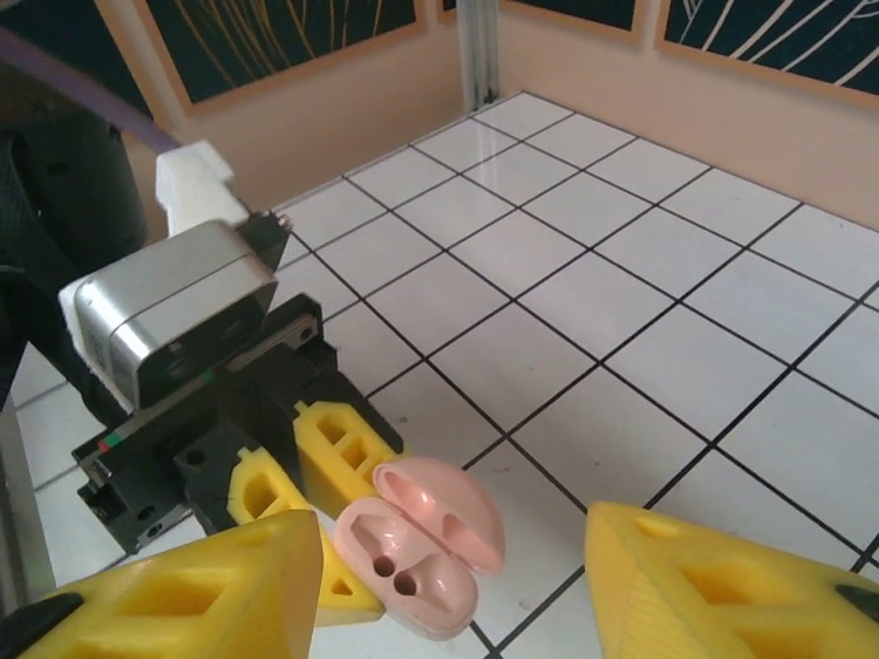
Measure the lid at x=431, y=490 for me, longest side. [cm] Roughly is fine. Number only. 4
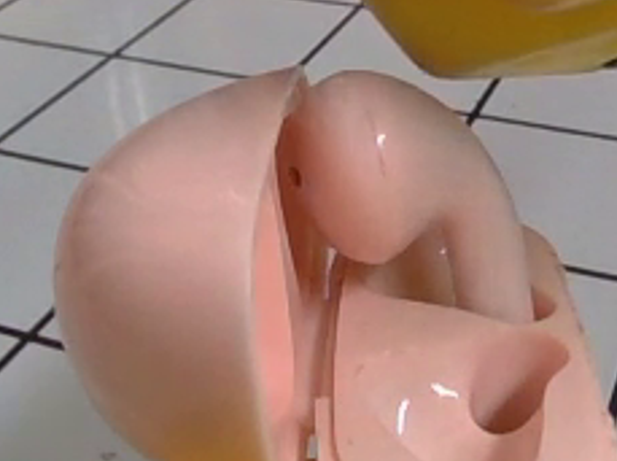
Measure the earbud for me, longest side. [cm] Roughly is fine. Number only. 2
